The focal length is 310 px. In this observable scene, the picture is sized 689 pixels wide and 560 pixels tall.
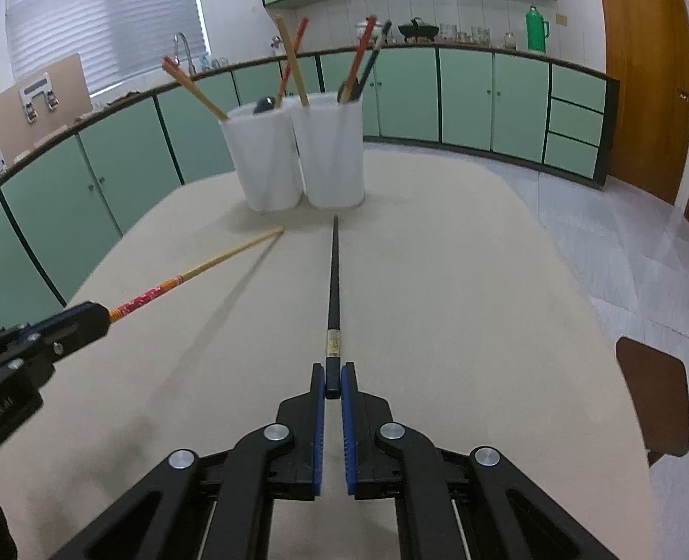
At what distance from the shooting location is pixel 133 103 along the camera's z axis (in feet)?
3.24

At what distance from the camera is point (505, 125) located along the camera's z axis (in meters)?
1.56

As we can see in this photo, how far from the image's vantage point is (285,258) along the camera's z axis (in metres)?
0.27

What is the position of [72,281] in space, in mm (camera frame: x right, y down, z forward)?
(-1223, -12, 988)

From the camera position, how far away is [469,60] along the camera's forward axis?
1410mm

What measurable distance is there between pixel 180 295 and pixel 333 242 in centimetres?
14.6

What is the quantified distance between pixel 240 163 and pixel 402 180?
7.65 inches

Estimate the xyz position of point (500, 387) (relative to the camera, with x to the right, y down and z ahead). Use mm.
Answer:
(91, 61, 154)

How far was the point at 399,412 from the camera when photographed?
0.502 feet

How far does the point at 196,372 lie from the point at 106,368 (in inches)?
3.78

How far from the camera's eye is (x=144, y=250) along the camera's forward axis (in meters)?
0.33

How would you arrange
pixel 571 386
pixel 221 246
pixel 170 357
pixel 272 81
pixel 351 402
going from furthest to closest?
1. pixel 272 81
2. pixel 221 246
3. pixel 170 357
4. pixel 571 386
5. pixel 351 402

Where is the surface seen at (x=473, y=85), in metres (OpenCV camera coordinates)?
(0.808, -1.204, 1.509)

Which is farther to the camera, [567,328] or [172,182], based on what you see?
[172,182]

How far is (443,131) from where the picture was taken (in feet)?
6.03

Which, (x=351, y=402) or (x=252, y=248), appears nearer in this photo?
(x=351, y=402)

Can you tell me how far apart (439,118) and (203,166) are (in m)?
1.50

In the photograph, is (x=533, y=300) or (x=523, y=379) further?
(x=533, y=300)

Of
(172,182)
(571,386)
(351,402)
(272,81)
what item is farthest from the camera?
(272,81)

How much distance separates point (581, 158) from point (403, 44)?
4.358 ft

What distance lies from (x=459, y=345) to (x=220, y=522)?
0.17 meters

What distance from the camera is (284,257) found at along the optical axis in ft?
0.89

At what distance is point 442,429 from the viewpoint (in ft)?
0.46
